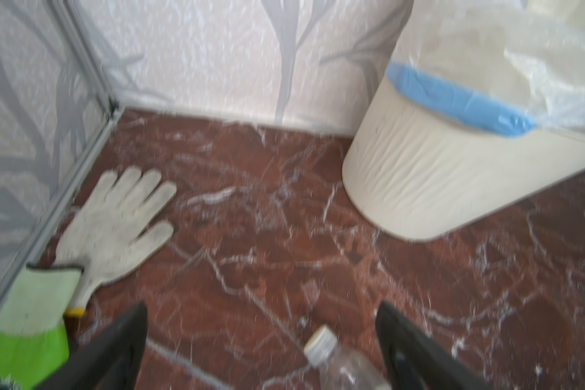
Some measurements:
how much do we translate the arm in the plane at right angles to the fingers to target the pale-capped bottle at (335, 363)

right by 84 mm and down by 191 mm

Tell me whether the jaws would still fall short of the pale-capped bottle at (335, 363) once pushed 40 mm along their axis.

yes

